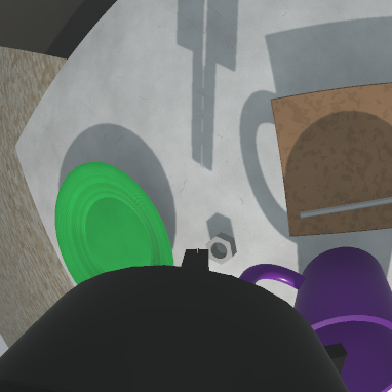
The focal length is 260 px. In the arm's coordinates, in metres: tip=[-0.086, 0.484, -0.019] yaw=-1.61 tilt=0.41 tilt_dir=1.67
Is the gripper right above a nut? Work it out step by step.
Nut: at (218, 254)
Spot straight below the gripper: (221, 239)
Offset right in the picture ≈ 0.000 m
Offset up in the picture ≈ -0.010 m
Picture right, in the arm's axes = (cos(yaw), sin(yaw)) = (cos(-1.61), sin(-1.61)) = (-0.039, -0.999)
Picture up, in the arm's axes = (-sin(yaw), cos(yaw)) = (0.999, -0.039)
Move = offset right × picture right + offset up × picture up = 0.000 × (-0.039, -0.999) + (-0.010) × (0.999, -0.039) = (-0.010, 0.000) m
Target = tip + move = (-0.086, 0.484) + (-0.010, 0.000) = (-0.096, 0.484) m
Length of the move = √((-0.010)² + 0.000²) = 0.010 m
Lined up (within 0.02 m)? 0.010 < 0.02, so yes
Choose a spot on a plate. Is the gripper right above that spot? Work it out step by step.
Plate: at (107, 223)
Spot straight below the gripper: (221, 239)
Offset right in the picture ≈ -0.114 m
Offset up in the picture ≈ 0.001 m
Picture right, in the arm's axes = (cos(yaw), sin(yaw)) = (cos(-1.61), sin(-1.61)) = (-0.039, -0.999)
Picture up, in the arm's axes = (-sin(yaw), cos(yaw)) = (0.999, -0.039)
Move = offset right × picture right + offset up × picture up = -0.114 × (-0.039, -0.999) + 0.001 × (0.999, -0.039) = (0.005, 0.114) m
Target = tip + move = (-0.086, 0.484) + (0.005, 0.114) = (-0.081, 0.598) m
Length of the move = √(0.005² + 0.114²) = 0.114 m
Lined up (within 0.02 m)? 0.114 ≥ 0.02, so no
